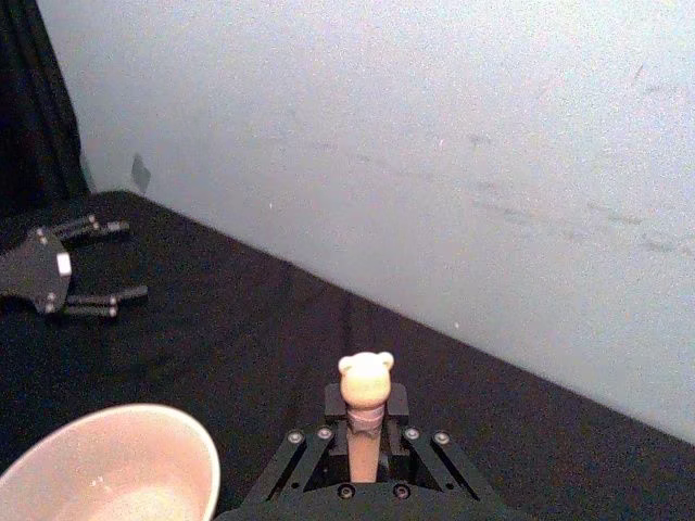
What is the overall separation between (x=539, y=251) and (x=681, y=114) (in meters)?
0.15

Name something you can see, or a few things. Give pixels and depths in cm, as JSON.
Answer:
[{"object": "cup", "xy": [103, 468], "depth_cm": 29.9}, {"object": "stirring spoon", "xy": [366, 384], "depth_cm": 14.0}]

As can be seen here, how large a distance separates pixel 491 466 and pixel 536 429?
2.41 inches

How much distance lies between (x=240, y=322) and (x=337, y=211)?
17.5cm

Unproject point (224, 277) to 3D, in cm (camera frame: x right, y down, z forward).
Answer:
(-16.1, 2.2, 57.2)

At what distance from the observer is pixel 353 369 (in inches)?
5.62

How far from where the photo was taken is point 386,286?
524 mm

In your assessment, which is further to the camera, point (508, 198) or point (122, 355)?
point (122, 355)

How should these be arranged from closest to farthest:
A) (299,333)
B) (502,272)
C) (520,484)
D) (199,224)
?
(520,484) < (502,272) < (299,333) < (199,224)

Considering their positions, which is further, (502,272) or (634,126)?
(502,272)

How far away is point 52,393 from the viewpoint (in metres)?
0.40

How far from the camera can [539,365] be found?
438 millimetres

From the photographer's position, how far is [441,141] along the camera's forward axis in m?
0.41

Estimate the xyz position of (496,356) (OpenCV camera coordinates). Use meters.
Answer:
(0.166, 0.105, 0.465)

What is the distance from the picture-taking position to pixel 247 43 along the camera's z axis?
1.650 ft

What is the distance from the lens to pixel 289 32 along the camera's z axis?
0.46 metres

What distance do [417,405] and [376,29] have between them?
0.35 m

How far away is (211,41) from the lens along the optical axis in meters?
0.54
